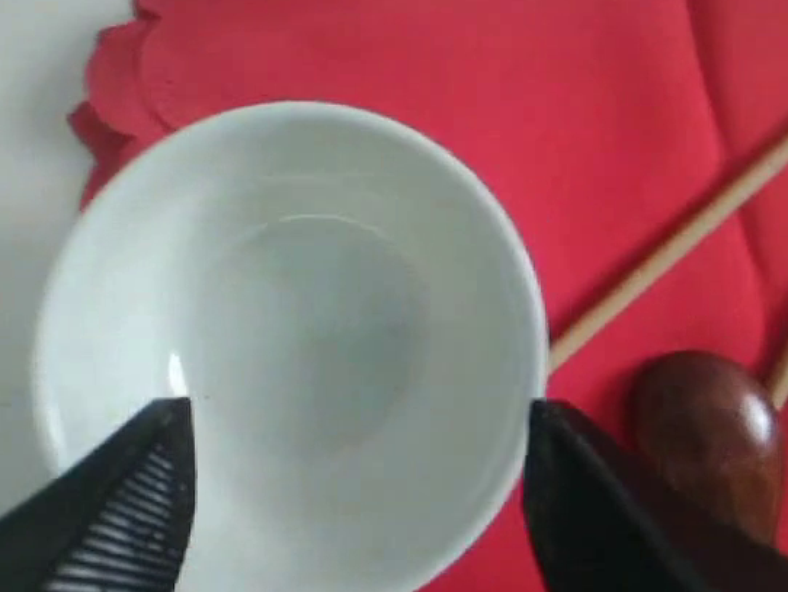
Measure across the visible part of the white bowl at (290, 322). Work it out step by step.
Real span ≈ 12.6 cm
Edges: (126, 168), (466, 548)
Apparent span = √((466 - 126)² + (548 - 168)²) = 510 px
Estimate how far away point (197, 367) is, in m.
0.228
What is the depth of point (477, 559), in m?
0.227
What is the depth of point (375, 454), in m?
0.219
